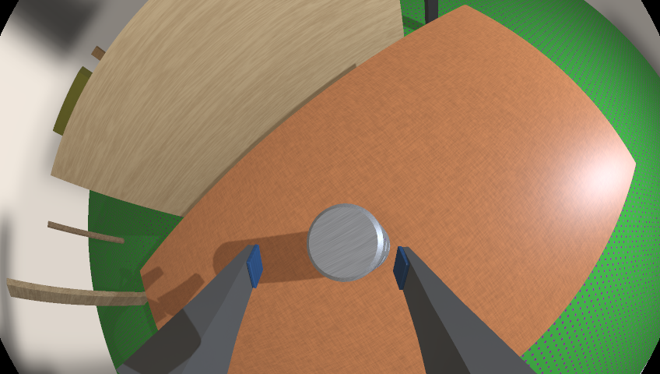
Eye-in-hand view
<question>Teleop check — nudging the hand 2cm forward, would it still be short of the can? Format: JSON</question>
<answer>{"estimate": true}</answer>
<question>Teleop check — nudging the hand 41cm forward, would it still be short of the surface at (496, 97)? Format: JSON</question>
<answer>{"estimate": false}</answer>
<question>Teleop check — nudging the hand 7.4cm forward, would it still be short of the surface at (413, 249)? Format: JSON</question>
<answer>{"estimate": true}</answer>
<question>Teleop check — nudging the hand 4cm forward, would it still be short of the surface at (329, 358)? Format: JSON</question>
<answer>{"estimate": true}</answer>
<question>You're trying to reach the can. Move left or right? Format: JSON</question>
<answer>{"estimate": "right"}</answer>
